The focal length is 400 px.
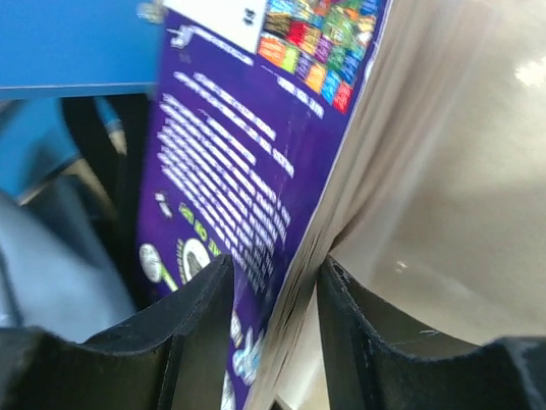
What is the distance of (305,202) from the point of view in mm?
126

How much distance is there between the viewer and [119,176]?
0.753 ft

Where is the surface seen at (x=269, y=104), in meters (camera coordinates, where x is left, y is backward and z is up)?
(0.001, -0.133, 0.033)

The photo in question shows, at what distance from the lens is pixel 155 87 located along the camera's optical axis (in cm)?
19.6

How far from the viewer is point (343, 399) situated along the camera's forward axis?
3.39 inches

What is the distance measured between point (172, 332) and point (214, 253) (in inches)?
3.83

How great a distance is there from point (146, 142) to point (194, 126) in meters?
0.052

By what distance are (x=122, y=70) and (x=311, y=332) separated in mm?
154

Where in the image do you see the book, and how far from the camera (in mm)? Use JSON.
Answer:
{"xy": [259, 136], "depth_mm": 139}

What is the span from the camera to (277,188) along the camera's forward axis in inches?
5.31

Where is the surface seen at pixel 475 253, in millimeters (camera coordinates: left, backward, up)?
(-71, -138, -17)

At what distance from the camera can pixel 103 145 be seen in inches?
9.32

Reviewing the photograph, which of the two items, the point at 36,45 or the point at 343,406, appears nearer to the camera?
the point at 343,406

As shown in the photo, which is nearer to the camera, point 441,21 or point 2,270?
point 441,21

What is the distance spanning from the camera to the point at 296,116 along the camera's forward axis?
124 millimetres

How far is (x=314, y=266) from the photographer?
0.138m

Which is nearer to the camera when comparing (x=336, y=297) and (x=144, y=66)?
(x=336, y=297)

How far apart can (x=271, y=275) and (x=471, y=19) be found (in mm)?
104
